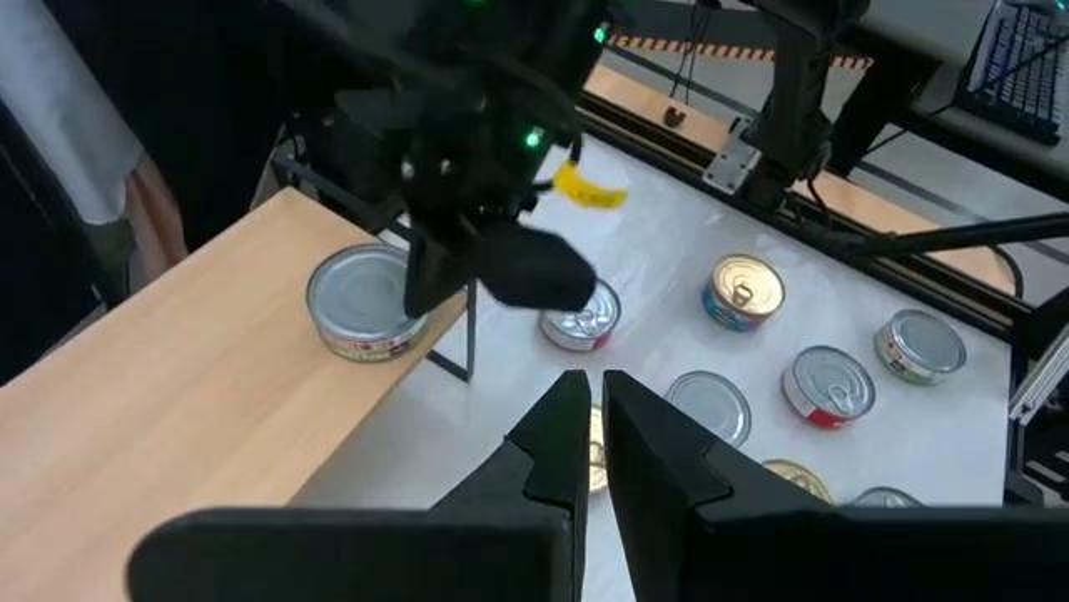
If one sentence says the silver-lidded can seen at (704, 393) is not left of centre and another says the silver-lidded can seen at (704, 393) is not right of centre, which sentence is correct, the first or the second?
Answer: The first
Would cropping away the left half of this picture keep the silver-lidded tin seen at (922, 353) in view?
Answer: Yes
